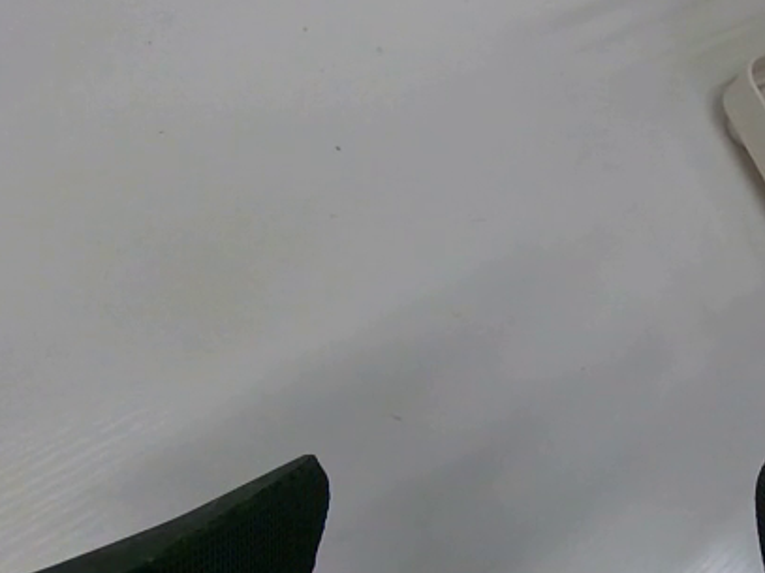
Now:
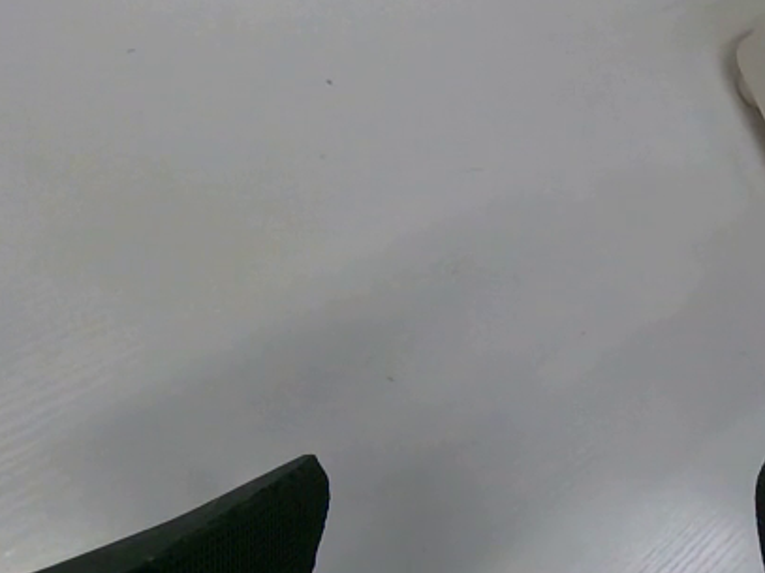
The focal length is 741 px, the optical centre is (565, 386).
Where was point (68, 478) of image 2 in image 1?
[107, 515]
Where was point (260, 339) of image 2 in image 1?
[277, 385]
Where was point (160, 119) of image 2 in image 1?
[188, 191]
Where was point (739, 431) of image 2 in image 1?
[737, 458]
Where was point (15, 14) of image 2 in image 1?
[65, 108]
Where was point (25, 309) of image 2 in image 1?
[70, 365]
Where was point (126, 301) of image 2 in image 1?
[158, 355]
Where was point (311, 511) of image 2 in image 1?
on the gripper
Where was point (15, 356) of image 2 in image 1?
[62, 407]
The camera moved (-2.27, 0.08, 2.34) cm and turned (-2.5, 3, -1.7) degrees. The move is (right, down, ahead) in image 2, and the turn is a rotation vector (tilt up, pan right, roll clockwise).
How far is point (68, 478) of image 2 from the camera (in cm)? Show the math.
In image 1: (107, 515)
Lens distortion: small
Without the rotation = (107, 515) rotated by (2.5, -3, 1.7) degrees = (51, 471)
Shift in x = 51 - 68 = -17 px
Pixels from centre = 51 - 565 = -514 px
Depth = (focal length * move right - pixels from centre * move ahead) / shift = (741 * (-2.27) - (-514) * 2.34) / (-17) = (-1682.07 - (-1202.76)) / (-17) = -479.31 / (-17) = 28.2 cm
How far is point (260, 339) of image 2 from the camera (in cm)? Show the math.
In image 1: (277, 385)
Lens distortion: small
Without the rotation = (277, 385) rotated by (2.5, -3, 1.7) degrees = (232, 343)
Shift in x = 232 - 260 = -28 px
Pixels from centre = 232 - 565 = -333 px
Depth = (focal length * move right - pixels from centre * move ahead) / shift = (741 * (-2.27) - (-333) * 2.34) / (-28) = (-1682.07 - (-779.22)) / (-28) = -902.85 / (-28) = 32.2 cm
